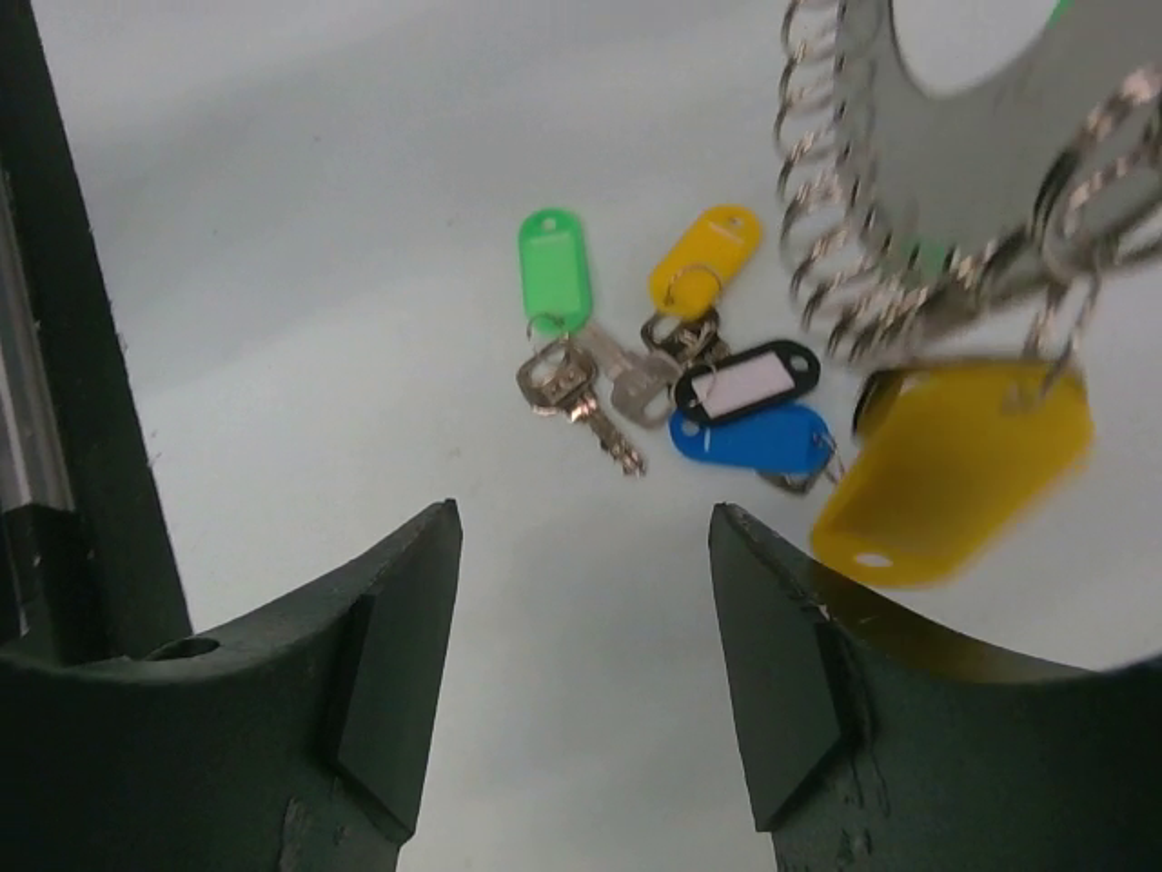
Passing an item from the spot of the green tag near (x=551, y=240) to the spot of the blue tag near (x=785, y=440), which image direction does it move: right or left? Right.
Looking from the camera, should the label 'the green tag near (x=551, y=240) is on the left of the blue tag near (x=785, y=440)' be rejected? No.
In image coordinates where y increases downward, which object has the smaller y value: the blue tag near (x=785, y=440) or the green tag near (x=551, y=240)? The green tag.
